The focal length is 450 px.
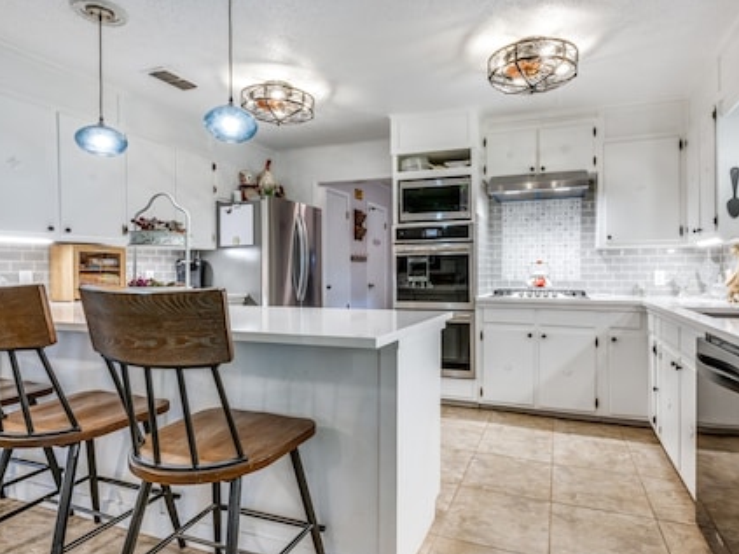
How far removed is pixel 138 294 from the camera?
43.8 inches

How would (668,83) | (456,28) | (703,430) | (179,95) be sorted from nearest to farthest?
(703,430), (456,28), (668,83), (179,95)

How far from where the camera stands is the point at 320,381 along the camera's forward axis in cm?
158

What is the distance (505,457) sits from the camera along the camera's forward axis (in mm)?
2595

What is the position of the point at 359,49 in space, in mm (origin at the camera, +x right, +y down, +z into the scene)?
(-47, -1334, 2643)

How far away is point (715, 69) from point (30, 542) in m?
4.10

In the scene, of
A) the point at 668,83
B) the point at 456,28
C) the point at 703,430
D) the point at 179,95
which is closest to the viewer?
the point at 703,430

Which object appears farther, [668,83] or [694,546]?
[668,83]

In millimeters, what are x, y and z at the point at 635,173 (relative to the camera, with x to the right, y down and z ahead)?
(2016, -780, 3231)

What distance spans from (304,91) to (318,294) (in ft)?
7.03

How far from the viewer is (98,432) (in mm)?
1506

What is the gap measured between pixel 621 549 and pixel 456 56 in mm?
2607

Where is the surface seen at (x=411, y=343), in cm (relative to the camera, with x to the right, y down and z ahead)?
(15, 23, 157)

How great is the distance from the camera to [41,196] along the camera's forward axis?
294 centimetres

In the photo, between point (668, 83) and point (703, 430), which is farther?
point (668, 83)

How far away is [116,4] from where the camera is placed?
2.29 meters

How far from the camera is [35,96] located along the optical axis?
114 inches

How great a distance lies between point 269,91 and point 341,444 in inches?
81.7

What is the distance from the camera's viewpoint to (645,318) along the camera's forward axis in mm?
2917

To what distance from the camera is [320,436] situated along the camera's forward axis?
1587 millimetres

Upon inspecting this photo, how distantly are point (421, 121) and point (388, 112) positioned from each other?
281 millimetres

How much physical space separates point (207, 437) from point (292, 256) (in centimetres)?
300

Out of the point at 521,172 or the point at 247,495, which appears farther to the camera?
the point at 521,172
